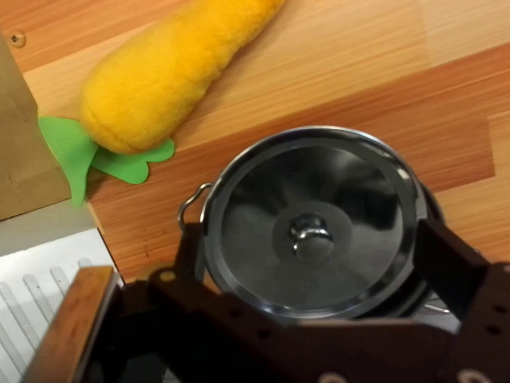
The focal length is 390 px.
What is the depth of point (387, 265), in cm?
17.1
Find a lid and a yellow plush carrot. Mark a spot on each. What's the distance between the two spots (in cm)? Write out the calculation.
Lid: at (314, 209), depth ≈ 17.1 cm
Yellow plush carrot: at (146, 84), depth ≈ 15.6 cm
Difference in the image plane ≈ 8.6 cm
Depth difference = 17.1 - 15.6 = 1.5 cm
Straight-line distance = sqrt(difference in the image plane^2 + depth difference^2) = sqrt(8.6^2 + 1.5^2) = 8.7 cm
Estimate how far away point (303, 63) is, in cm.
18.1
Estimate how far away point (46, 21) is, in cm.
18.4
